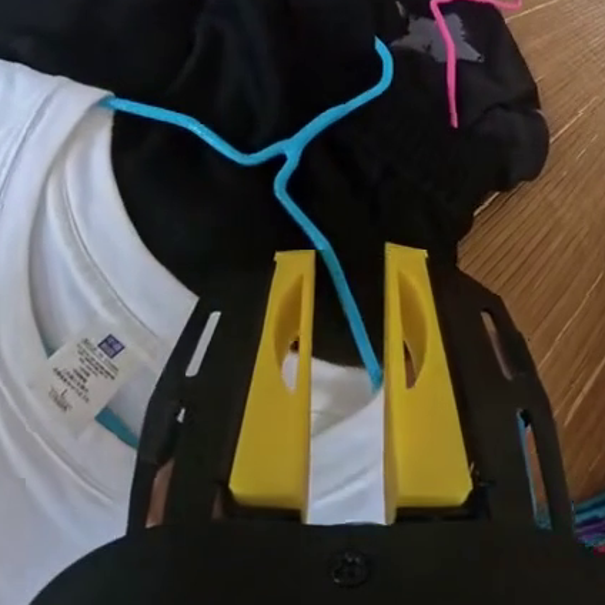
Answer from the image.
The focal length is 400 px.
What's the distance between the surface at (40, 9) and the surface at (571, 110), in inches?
19.1 in
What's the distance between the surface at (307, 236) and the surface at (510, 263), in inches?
6.3 in
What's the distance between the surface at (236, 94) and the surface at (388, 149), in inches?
3.7 in
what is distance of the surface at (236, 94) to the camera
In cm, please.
20.8 cm
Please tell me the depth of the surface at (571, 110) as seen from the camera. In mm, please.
315 mm
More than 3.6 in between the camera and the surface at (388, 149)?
Yep
